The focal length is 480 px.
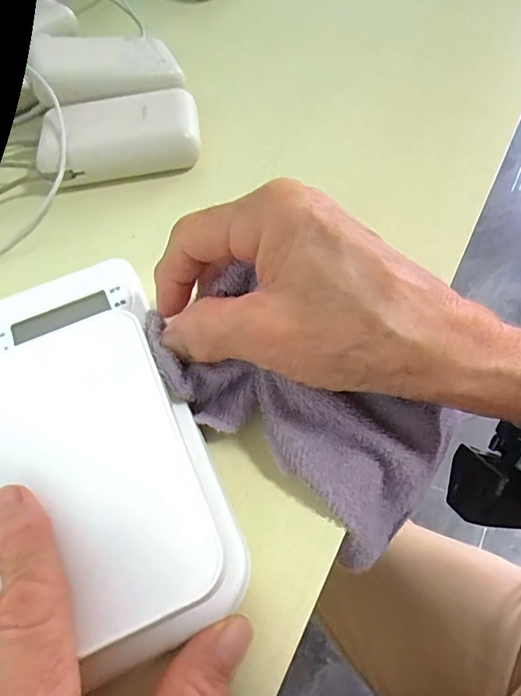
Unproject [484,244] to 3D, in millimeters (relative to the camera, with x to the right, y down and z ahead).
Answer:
(589, -274, 1274)

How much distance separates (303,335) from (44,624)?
4.55 inches

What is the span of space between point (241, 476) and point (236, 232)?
10.1cm

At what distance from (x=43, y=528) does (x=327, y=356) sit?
0.109 m

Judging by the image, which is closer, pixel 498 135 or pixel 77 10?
pixel 77 10

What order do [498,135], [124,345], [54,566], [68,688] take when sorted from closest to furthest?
[68,688] < [54,566] < [124,345] < [498,135]

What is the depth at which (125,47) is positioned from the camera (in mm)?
356

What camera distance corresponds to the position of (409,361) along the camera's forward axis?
159mm

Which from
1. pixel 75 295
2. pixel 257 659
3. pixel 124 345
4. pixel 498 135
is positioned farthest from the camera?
pixel 498 135

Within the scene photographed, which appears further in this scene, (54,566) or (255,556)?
(255,556)

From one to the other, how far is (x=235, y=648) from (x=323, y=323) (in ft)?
0.371

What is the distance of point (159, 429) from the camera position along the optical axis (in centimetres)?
18.0

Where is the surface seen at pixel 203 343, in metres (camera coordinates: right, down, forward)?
(-0.022, -0.002, 0.186)

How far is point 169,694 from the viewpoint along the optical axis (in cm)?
14.7

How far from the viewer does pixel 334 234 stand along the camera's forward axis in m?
0.166

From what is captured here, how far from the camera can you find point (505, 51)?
67.5 cm

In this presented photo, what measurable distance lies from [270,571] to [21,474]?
9.9 cm

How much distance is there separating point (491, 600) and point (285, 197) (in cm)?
36.2

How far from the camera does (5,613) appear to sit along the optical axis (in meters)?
0.138

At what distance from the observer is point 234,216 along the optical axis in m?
0.177

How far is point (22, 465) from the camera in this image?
17.9 cm

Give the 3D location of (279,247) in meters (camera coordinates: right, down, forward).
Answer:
(0.007, -0.035, 0.168)

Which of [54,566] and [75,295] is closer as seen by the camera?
[54,566]
